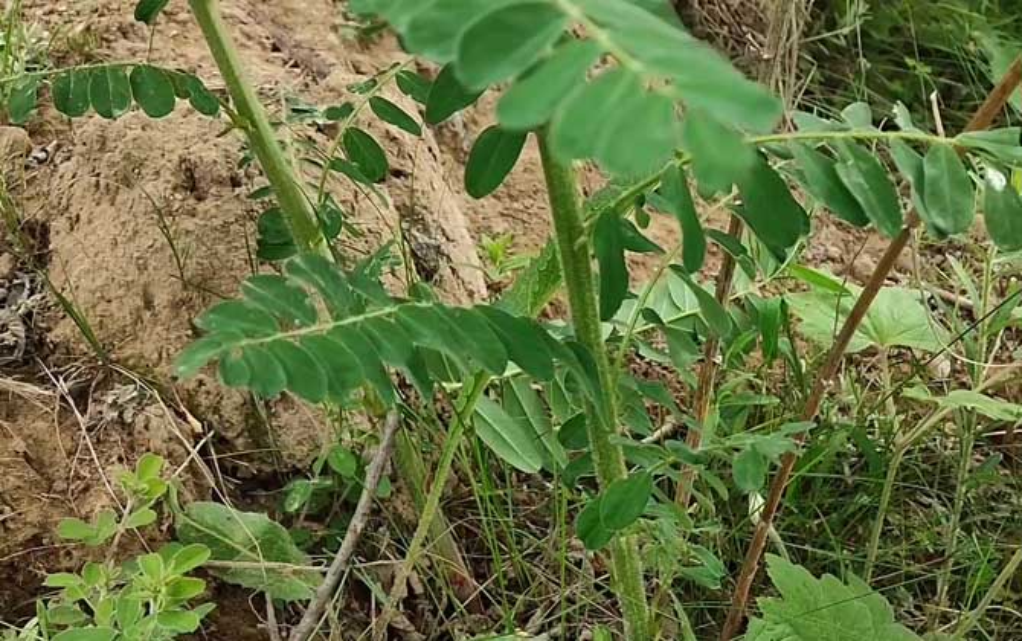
Set the gripper width for the plant stem at pixel (708, 373): how wide is it? Answer: 6 mm
